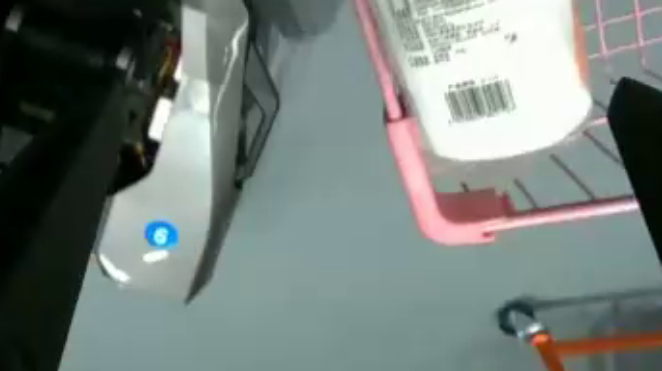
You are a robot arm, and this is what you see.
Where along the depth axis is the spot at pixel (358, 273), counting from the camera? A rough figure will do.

Roughly 49 inches.

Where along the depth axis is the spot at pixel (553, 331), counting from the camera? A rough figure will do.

Roughly 55 inches.

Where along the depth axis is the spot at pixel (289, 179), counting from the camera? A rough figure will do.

Roughly 44 inches.

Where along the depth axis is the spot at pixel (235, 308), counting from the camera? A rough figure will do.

Roughly 51 inches.

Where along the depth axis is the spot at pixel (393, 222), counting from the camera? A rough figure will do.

Roughly 46 inches.

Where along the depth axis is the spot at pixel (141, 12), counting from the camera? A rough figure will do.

Roughly 29 inches.

